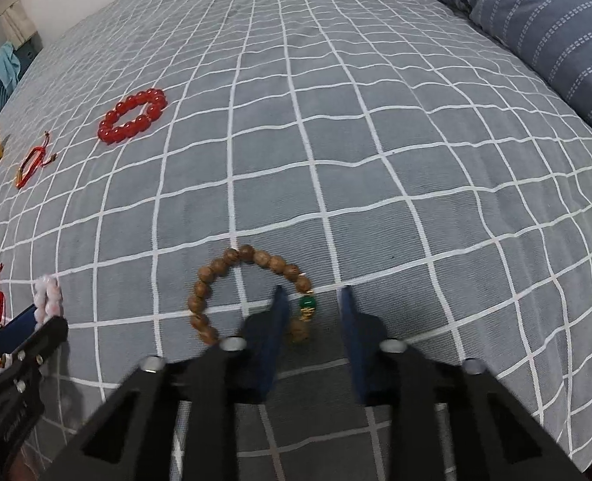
Comparing the spot at <185, 72> with the spot at <362, 262>, the object at greater depth is the spot at <185, 72>.
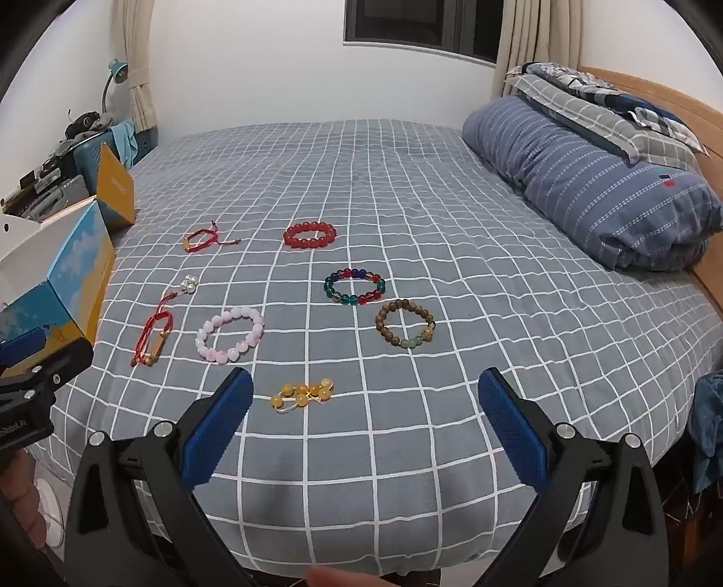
Comparing the spot at <460, 125> with the spot at <297, 429>, the object at greater depth is the spot at <460, 125>.
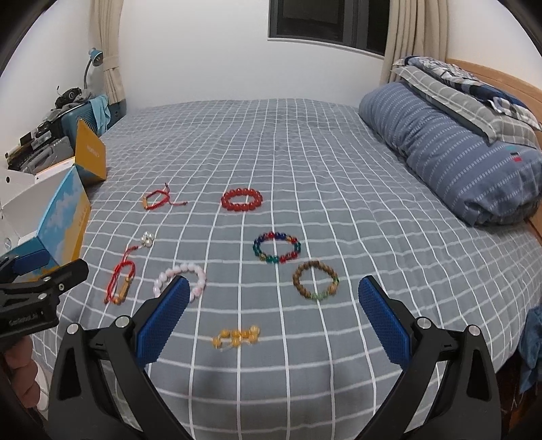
Comparing the spot at <387, 290> with the spot at <371, 72>, the object at greater depth is the spot at <371, 72>.
